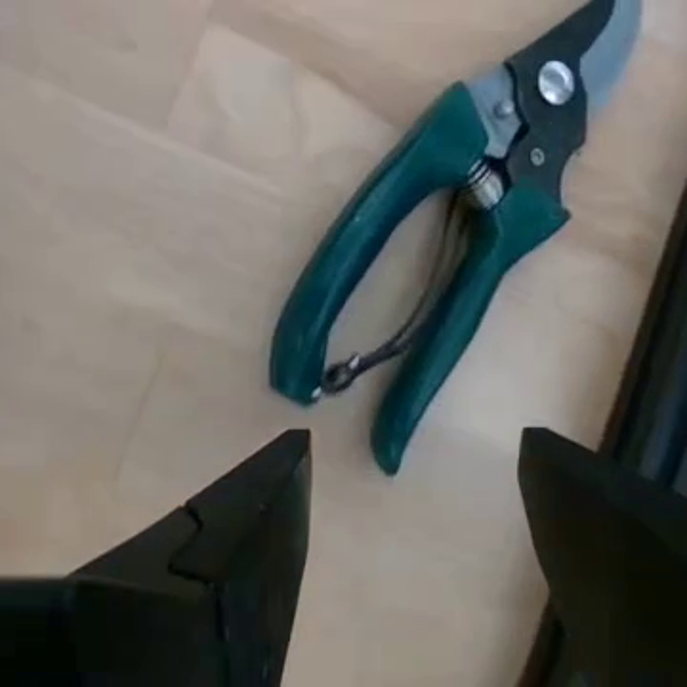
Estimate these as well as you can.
Which vertical image direction gets the gripper out of the way of the pruning shears seen at <457, 229>? -> Down.
Which lateral direction should the pruning shears seen at <457, 229> be displaced in so that it is horizontally centred in the frame, the camera remaining stationary? -> Left.
